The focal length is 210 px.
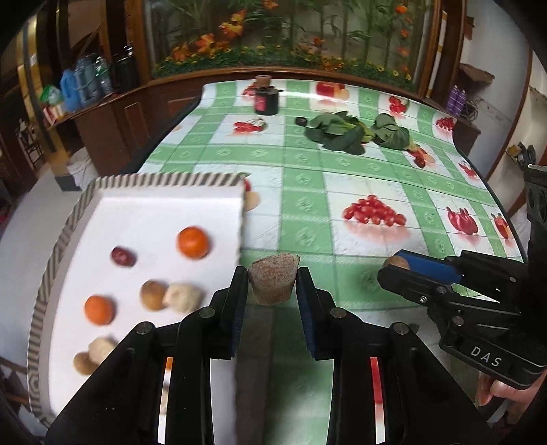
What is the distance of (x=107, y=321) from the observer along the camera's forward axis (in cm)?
13.8

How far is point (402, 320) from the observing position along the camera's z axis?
0.165 m

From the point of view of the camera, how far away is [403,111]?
45.6 cm

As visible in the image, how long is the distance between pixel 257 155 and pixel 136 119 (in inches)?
49.97

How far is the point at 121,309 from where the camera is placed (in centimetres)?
15.7

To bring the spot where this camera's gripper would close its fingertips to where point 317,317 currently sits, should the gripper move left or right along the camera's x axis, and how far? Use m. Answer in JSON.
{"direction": "right", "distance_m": 0.019}

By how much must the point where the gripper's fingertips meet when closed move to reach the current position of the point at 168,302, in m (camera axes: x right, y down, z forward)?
(-0.083, 0.029, 0.019)

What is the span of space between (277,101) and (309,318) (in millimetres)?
465

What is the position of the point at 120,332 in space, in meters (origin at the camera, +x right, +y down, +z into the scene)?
(-0.143, 0.103, 0.142)

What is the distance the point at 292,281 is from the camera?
0.117 m

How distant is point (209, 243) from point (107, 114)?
137.7 centimetres

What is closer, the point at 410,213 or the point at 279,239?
the point at 279,239

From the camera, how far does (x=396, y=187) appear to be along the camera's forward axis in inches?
11.46

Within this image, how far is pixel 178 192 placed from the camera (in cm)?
24.4

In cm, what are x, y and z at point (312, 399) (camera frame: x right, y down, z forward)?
(3.4, 14.3, 12.4)

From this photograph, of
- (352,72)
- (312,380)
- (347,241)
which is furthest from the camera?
(352,72)

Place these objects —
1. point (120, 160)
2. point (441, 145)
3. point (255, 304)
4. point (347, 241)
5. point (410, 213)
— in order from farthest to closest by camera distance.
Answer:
point (120, 160)
point (441, 145)
point (410, 213)
point (347, 241)
point (255, 304)

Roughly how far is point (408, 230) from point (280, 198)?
0.584 feet

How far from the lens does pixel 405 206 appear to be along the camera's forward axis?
0.265 meters

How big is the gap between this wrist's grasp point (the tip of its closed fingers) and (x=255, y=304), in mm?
63

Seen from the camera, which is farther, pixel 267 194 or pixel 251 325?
pixel 267 194

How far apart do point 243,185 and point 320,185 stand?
11.4 centimetres

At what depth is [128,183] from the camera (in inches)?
9.03

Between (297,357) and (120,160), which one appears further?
(120,160)

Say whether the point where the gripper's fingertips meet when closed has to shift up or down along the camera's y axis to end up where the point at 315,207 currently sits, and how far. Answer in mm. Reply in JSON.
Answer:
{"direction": "up", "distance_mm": 55}

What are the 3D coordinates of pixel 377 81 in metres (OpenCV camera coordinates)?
(0.679, -0.906, 0.993)

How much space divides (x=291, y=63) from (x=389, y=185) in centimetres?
111.7
